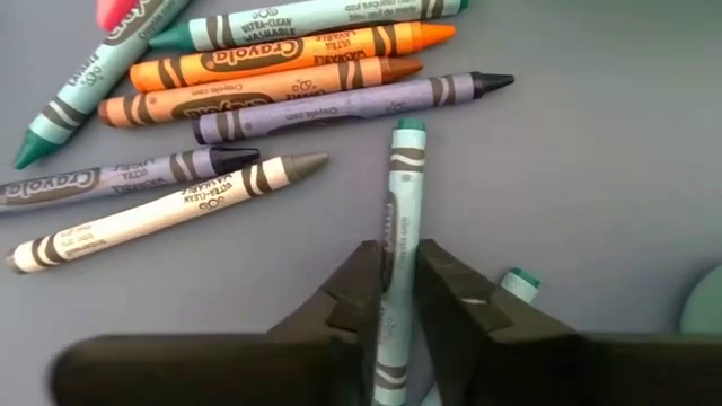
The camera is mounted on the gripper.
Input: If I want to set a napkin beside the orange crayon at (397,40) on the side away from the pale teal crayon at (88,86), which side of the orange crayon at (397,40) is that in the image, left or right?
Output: right
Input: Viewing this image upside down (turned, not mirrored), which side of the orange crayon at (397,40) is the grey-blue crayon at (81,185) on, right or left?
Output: right
